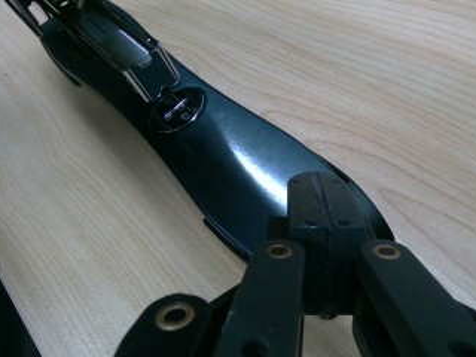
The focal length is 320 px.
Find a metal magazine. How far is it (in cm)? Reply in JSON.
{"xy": [119, 45], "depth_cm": 12.9}
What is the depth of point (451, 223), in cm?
11.9
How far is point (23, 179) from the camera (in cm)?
16.5
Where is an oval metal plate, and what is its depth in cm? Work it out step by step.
Pixel: (180, 107)
Edge pixels: (150, 122), (203, 96)
Apparent size = sqrt((203 - 150)^2 + (122 - 96)^2) = 59 px
Real size ≈ 2.7 cm
Depth = focal length * real size / apparent size = 320 * 2.7 / 59 = 14.6 cm
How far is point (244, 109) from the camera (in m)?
0.145
